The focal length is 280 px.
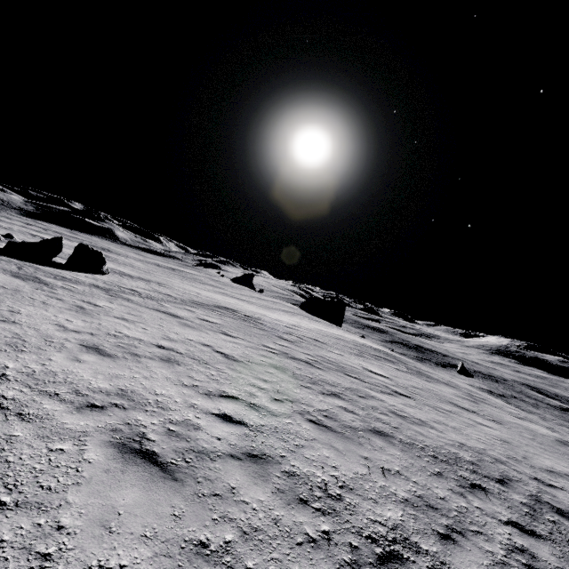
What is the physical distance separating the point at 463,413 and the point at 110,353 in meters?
15.0

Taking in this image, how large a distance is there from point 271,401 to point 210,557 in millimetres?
4357

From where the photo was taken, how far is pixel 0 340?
5.89 m

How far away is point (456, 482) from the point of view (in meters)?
6.15

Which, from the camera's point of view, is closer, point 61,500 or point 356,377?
point 61,500

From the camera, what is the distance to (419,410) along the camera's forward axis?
1104 cm

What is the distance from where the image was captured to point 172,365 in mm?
7453

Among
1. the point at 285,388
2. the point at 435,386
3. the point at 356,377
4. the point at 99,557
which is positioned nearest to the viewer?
the point at 99,557

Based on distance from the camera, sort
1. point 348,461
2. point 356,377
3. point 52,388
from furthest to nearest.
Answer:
point 356,377 → point 348,461 → point 52,388

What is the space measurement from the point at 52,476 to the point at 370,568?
377cm

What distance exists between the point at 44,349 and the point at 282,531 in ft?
19.6

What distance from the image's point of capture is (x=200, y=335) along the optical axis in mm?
11609

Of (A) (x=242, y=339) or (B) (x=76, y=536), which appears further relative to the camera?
(A) (x=242, y=339)

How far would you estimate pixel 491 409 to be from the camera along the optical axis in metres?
18.1

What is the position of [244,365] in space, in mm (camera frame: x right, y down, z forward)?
(-1341, 2696, 9430)

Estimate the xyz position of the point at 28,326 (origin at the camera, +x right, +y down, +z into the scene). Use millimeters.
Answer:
(-6367, 1048, 7062)

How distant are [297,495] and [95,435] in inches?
118

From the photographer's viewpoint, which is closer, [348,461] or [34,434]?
[34,434]

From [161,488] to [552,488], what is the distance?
10289 mm

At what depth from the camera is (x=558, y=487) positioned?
8.02m

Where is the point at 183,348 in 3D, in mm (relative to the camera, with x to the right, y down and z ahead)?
(-3300, 2079, 9305)

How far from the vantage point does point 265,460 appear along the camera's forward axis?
4.66 metres

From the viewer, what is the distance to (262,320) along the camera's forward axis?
77.0ft
